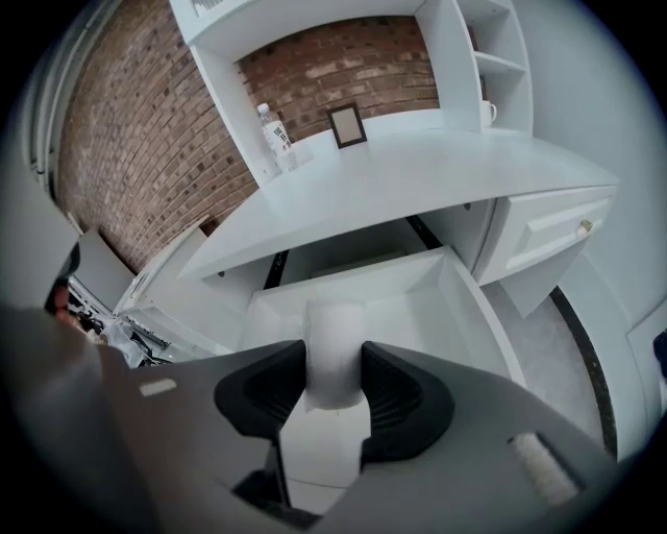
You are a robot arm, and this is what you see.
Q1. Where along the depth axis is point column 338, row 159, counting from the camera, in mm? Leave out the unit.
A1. 337

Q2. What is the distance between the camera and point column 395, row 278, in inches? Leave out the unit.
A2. 9.7

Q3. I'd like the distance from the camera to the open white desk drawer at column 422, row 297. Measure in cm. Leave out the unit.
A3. 25.2

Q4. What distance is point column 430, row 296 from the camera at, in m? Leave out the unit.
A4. 0.247

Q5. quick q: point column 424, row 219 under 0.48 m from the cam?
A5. Yes.

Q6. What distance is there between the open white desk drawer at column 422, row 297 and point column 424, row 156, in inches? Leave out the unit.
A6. 9.0

